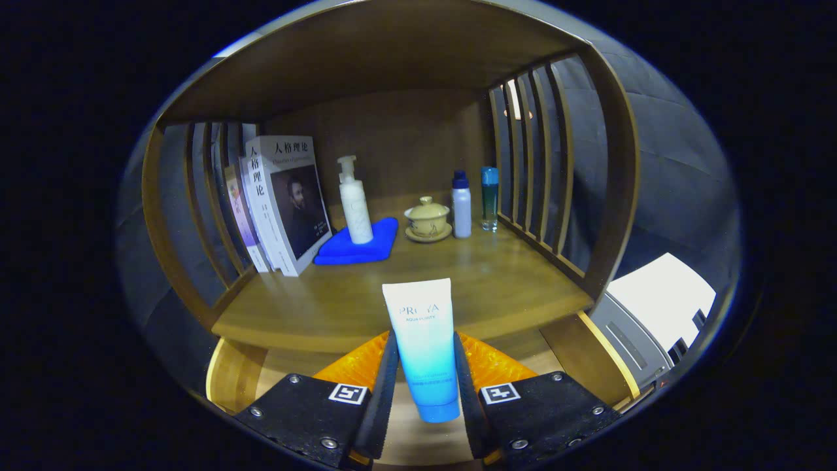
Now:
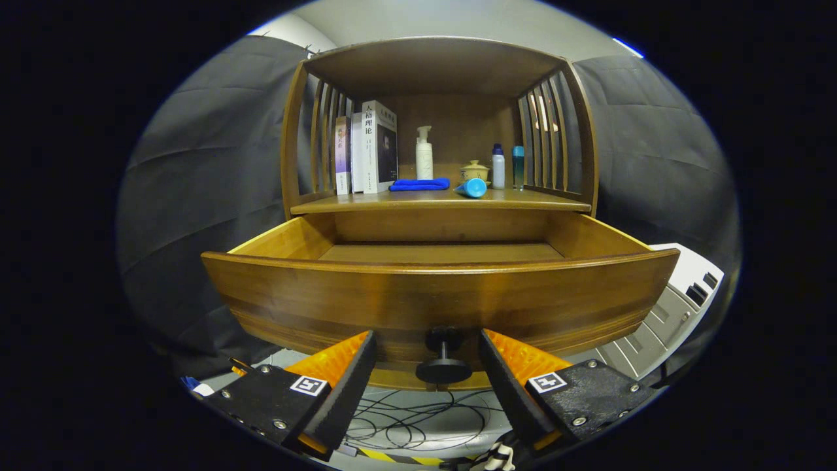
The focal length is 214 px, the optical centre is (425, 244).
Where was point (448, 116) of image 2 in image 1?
[388, 125]
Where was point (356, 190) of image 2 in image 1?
[275, 266]
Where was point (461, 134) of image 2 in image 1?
[409, 148]
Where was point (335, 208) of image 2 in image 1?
[250, 345]
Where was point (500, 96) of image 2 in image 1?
[463, 87]
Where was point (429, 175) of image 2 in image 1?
[364, 231]
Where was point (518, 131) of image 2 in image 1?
[488, 138]
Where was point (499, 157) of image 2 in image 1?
[463, 192]
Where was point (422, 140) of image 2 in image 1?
[347, 177]
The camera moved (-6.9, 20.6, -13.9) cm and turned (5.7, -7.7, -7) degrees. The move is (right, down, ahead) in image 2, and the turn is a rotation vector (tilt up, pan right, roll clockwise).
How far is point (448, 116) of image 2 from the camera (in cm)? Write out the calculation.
Match in image 1: (388, 125)
Lens distortion: too large to triangulate
Depth ≈ 56.2 cm
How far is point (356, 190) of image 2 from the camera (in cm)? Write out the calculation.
Match in image 1: (275, 266)
Lens distortion: too large to triangulate
Depth ≈ 49.6 cm
